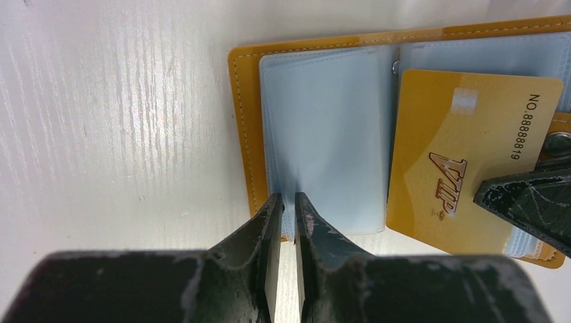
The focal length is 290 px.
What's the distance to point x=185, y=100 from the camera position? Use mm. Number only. 127
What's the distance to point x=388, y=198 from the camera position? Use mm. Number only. 148
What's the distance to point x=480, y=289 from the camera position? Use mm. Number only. 31
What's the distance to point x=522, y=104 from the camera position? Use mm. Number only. 101
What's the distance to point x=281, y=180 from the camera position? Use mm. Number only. 143
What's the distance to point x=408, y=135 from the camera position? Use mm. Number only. 130
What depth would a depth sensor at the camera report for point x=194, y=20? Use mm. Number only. 117
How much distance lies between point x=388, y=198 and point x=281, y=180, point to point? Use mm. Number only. 55
